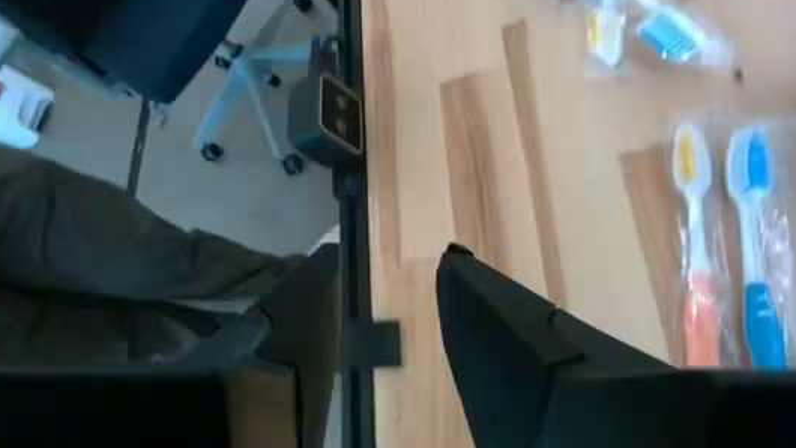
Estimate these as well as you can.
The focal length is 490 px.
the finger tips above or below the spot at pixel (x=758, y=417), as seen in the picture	Above.
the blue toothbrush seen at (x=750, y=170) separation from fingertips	0.187 m.
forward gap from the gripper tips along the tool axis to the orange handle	0.073 m.
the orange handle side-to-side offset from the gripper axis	Right 0.138 m.
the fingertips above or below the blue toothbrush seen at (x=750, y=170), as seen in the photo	Below.
